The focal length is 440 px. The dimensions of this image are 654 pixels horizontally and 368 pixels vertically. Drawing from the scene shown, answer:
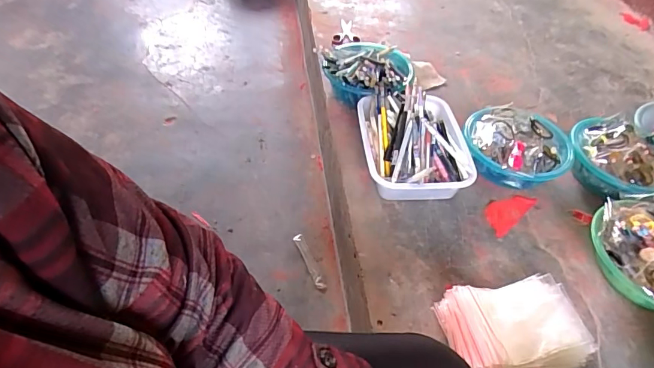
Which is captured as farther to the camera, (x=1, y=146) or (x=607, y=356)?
(x=607, y=356)

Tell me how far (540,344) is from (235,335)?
0.53 m

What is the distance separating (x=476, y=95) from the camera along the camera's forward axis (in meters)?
1.17

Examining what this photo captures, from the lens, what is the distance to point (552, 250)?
0.83 meters

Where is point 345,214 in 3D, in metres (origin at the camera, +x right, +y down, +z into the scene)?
(0.038, 0.063, 0.891)

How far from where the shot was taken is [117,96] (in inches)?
56.79

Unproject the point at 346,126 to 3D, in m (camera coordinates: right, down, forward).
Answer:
(0.048, -0.141, 1.072)

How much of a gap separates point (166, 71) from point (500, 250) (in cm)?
124.2

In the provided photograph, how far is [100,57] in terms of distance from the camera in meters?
1.57

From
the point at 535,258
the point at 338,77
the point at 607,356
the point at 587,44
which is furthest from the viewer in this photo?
the point at 587,44

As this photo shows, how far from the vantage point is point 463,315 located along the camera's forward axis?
660 millimetres

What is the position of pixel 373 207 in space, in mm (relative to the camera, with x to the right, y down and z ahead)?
(94, 47, 886)

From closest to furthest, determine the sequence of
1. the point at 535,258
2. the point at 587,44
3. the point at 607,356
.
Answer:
the point at 607,356, the point at 535,258, the point at 587,44

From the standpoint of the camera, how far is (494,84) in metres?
1.21

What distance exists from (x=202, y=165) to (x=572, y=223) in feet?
3.02

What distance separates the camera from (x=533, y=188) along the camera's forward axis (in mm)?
931

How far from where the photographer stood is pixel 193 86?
1469mm

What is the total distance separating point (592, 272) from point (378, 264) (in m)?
0.40

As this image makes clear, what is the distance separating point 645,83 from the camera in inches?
50.06

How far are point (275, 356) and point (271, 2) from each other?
198.0 cm

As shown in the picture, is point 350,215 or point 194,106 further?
point 194,106

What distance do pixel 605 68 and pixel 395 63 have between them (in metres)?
0.64

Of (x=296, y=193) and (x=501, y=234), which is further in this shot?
(x=296, y=193)
